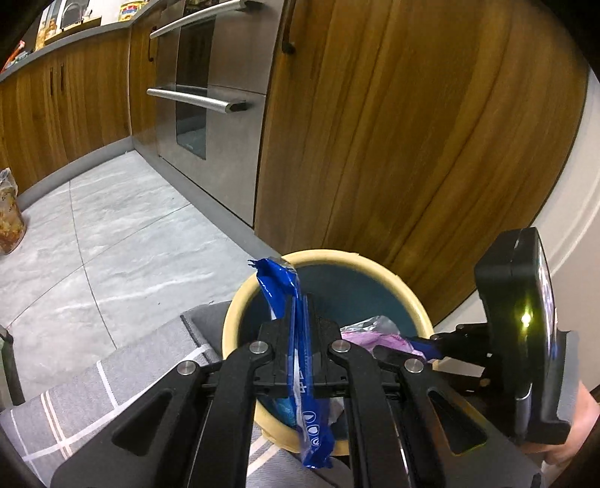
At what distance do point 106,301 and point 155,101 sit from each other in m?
0.687

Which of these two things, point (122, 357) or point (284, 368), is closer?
point (284, 368)

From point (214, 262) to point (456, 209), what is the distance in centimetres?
56.5

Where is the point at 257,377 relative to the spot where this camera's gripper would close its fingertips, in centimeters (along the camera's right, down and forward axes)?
(-1.3, 0.9, -6.3)

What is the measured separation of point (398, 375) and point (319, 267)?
254 millimetres

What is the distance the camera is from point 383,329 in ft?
0.594

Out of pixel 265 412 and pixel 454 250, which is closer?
pixel 265 412

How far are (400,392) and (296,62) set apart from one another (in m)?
0.391

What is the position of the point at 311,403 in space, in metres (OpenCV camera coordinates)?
(0.007, 0.077, 0.094)

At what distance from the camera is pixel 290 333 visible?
0.296 feet

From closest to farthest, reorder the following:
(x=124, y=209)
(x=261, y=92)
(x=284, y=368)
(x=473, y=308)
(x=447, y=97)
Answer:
(x=284, y=368)
(x=447, y=97)
(x=473, y=308)
(x=261, y=92)
(x=124, y=209)

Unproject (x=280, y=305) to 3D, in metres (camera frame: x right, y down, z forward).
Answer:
(-0.009, 0.032, 0.123)

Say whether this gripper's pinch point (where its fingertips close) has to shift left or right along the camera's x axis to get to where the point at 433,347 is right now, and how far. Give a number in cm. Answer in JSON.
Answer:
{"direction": "right", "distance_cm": 10.7}

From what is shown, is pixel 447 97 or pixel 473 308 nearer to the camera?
pixel 447 97

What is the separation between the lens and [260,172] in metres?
0.437

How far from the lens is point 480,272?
68 mm

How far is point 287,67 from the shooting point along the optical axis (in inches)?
11.10

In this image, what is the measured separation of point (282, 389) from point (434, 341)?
0.486 ft

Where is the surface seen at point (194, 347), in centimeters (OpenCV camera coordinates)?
(-11.4, 11.3, 22.0)

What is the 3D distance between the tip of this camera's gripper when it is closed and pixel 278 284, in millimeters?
17

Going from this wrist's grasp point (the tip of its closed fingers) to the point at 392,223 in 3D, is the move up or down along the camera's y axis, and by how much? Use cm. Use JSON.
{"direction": "up", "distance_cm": 6.7}

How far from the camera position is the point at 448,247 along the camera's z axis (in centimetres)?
26.9

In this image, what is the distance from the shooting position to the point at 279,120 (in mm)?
346

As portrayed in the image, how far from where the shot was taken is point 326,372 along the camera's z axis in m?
0.069

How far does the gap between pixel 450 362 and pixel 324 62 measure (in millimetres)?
430

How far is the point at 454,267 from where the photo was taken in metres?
0.274

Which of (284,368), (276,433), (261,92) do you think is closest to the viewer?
(284,368)
